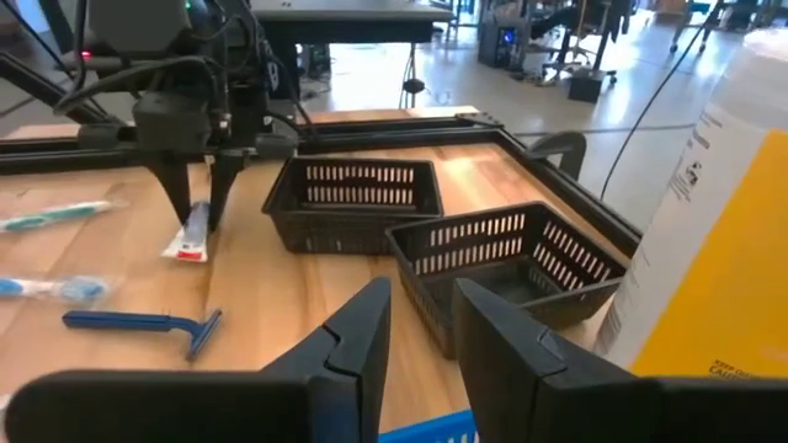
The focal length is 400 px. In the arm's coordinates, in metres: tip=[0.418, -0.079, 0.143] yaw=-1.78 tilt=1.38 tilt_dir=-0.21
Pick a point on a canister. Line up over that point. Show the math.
Canister: pixel (714, 234)
Going straight down, the gripper lands: below the image
Offset right in the image ~ 0.134 m
Offset up in the image ~ 0.064 m
Image right, in the arm's axes = (cos(yaw), sin(yaw)) = (cos(-1.78), sin(-1.78)) = (-0.208, -0.978)
Image up, in the arm's axes = (-sin(yaw), cos(yaw)) = (0.978, -0.208)
Move = offset right * image right + offset up * image up = 0.134 * (-0.208, -0.978) + 0.064 * (0.978, -0.208) = (0.035, -0.144) m
Goal = tip + move = (0.418, -0.079) + (0.035, -0.144) = (0.453, -0.223) m
Distance to move = sqrt(0.035**2 + (-0.144)**2) = 0.148 m
Lined up before the move (within 0.02 m)? 0.148 >= 0.02, so no
